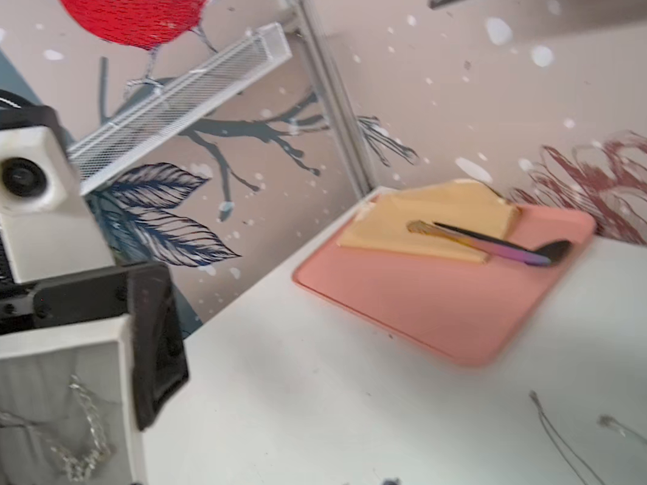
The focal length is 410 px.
the surface at 556,316 distance to camera (centimetres):
49
the surface at 41,170 range from camera (centimetres):
18
the surface at 251,395 depth from viewpoint (centimetres):
57
